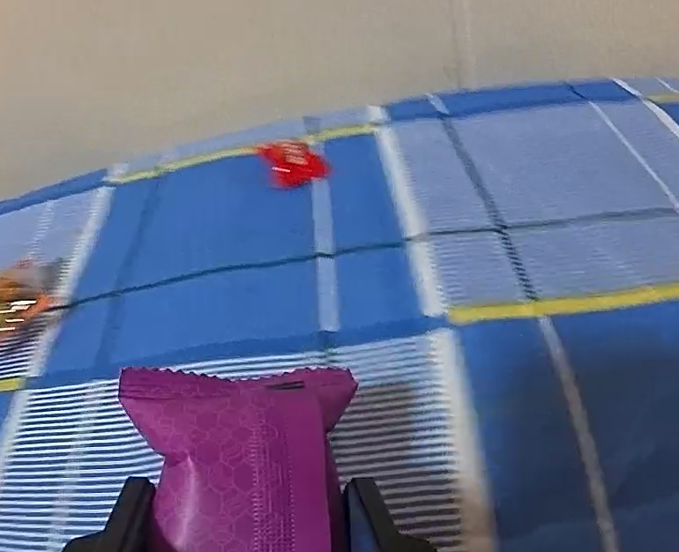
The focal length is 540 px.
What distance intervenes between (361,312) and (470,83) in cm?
24.6

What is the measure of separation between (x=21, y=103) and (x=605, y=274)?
38.8cm

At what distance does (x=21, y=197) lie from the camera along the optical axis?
34.3 centimetres

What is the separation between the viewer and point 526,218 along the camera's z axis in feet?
0.746

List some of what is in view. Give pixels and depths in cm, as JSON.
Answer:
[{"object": "orange packet", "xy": [14, 296], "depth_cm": 22.5}, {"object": "small red candy", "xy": [292, 164], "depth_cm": 27.9}, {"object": "purple packet", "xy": [252, 481], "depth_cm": 9.8}]

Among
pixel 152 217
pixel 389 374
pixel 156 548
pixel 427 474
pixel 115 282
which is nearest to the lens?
pixel 156 548

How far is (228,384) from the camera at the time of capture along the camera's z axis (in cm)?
11.6

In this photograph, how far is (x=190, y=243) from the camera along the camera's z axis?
0.840 ft

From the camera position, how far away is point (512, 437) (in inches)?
6.02

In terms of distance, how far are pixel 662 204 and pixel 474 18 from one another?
192 millimetres

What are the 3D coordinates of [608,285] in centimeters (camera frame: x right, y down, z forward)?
(10.4, 0.1, 19.2)

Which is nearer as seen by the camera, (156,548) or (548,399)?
(156,548)

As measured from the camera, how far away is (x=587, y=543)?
12.4cm

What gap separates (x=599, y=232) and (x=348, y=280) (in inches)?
4.36

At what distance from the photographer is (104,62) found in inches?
13.13

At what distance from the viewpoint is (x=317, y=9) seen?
330 mm

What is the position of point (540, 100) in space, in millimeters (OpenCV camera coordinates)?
(126, -109, 306)

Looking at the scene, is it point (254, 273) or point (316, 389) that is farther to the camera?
point (254, 273)
